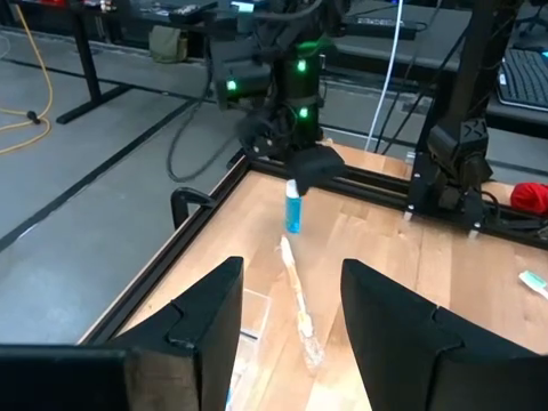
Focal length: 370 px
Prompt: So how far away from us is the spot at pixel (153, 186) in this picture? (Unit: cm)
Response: 210.6

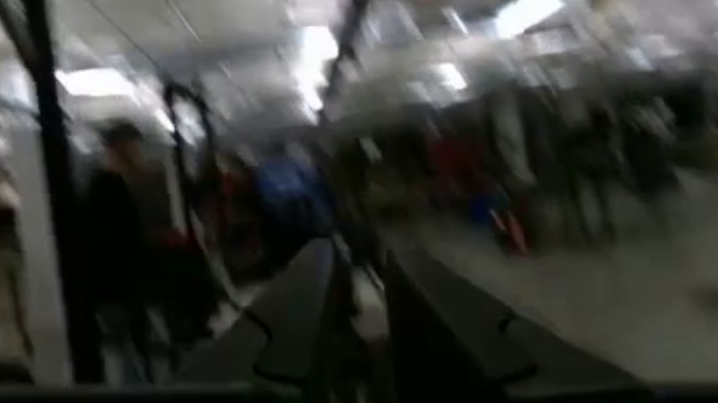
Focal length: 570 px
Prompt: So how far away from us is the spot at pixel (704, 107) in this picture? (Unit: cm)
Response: 460.8

